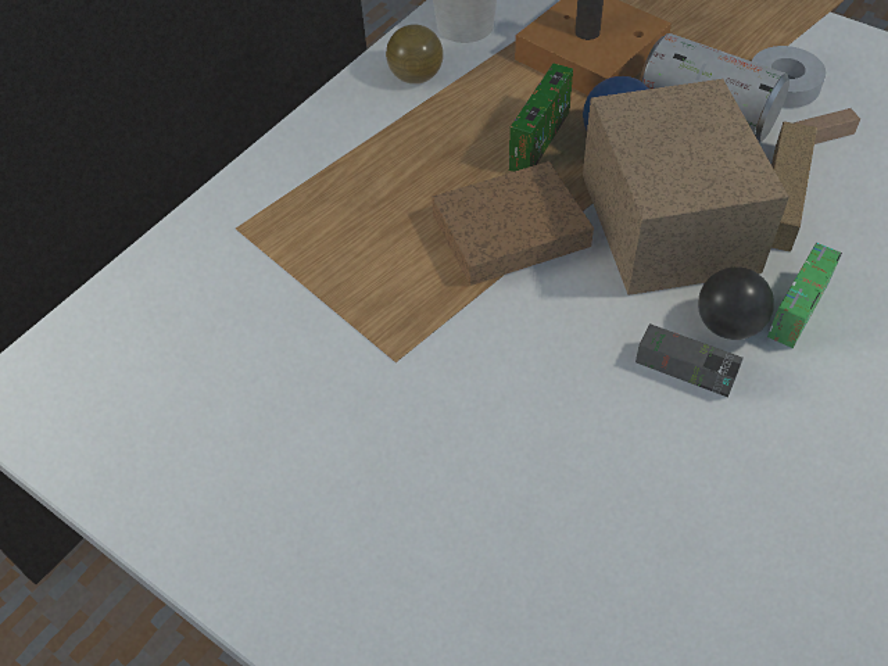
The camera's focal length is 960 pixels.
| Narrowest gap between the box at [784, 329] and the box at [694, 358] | 4.7 cm |
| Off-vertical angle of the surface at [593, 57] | 90° |
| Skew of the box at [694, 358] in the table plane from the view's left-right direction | 27° |
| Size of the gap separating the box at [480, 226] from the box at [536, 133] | 1.1 cm |
